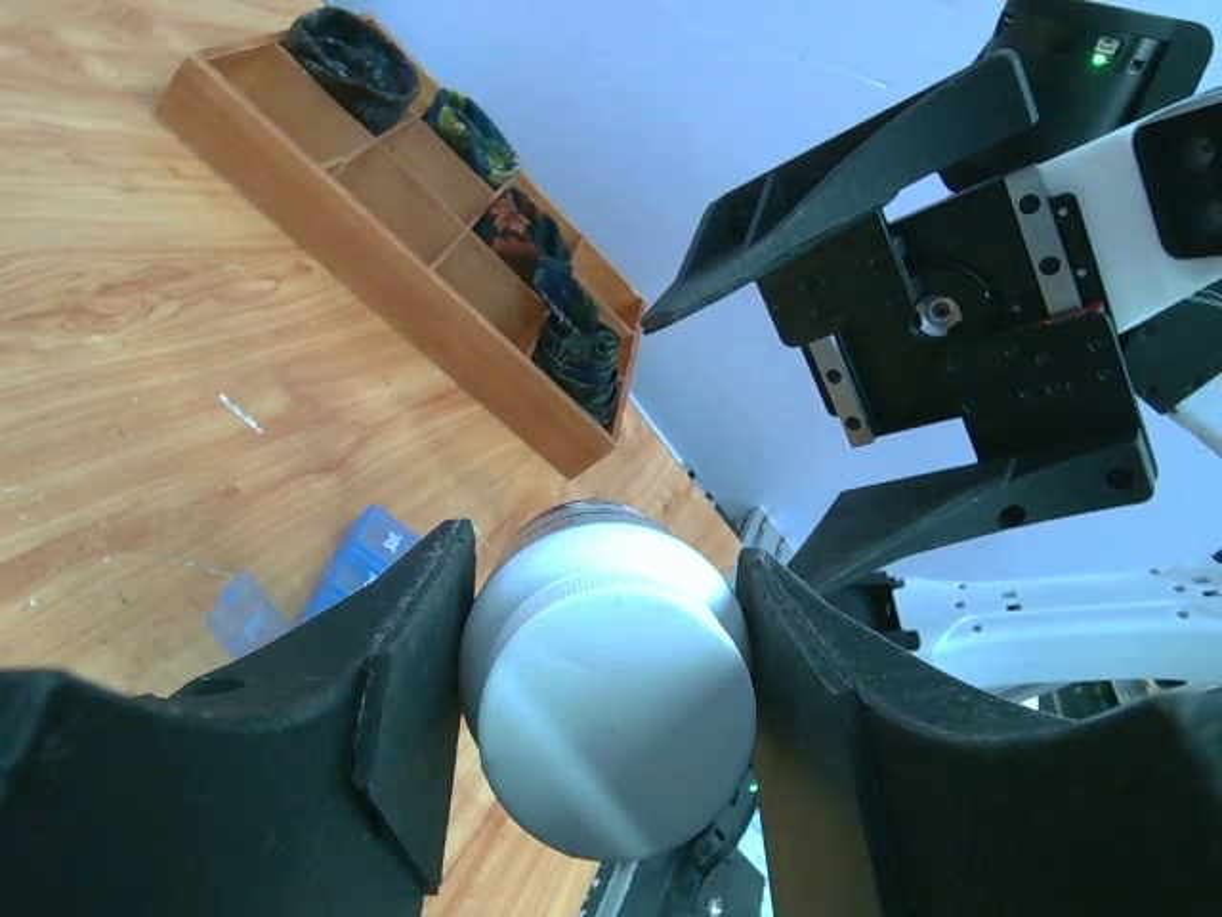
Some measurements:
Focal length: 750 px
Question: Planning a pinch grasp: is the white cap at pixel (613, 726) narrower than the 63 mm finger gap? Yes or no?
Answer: Yes

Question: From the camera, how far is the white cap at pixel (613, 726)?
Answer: Somewhere near 3.9 in.

